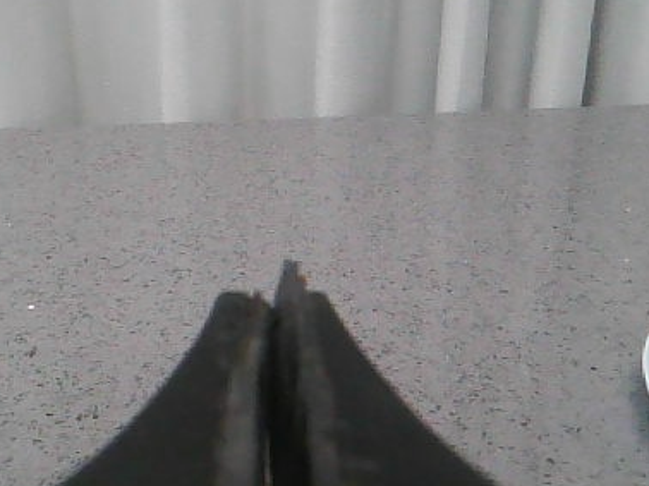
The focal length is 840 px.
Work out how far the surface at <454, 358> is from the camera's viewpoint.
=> about 0.422 m
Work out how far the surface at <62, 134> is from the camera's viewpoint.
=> about 0.674 m
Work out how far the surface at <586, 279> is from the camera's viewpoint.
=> about 0.491 m
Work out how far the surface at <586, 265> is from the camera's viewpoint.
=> about 0.505 m
